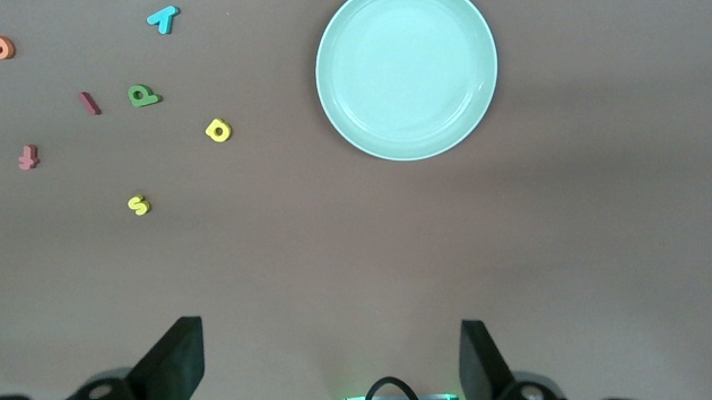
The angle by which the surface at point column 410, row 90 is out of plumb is 89°.
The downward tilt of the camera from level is 66°.
